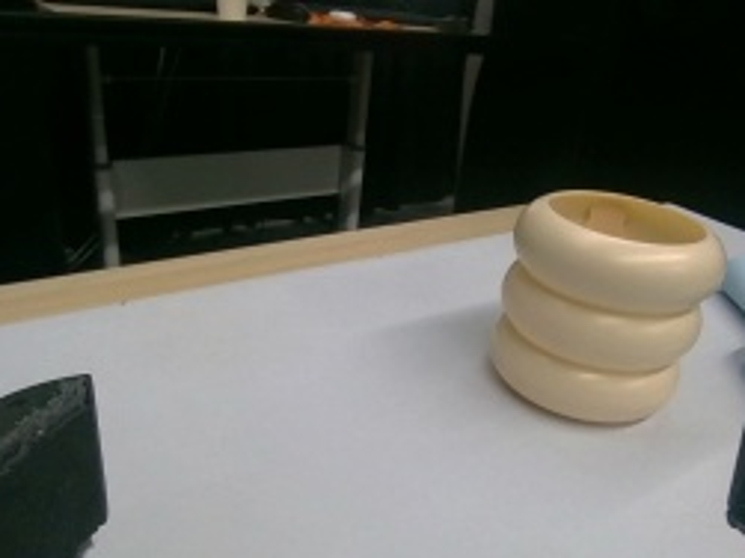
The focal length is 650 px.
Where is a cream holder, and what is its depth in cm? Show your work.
Pixel: (618, 268)
Opposite edges: (504, 282), (697, 331)
Size in the image = sqrt((697 - 504)^2 + (331 - 282)^2) = 199 px
Actual size ≈ 9.6 cm
Distance from the camera = focal length * actual size / size in the image = 650 * 9.6 / 199 = 31.4 cm
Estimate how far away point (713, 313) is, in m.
0.474
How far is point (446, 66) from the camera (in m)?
2.303
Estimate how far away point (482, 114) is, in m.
1.701
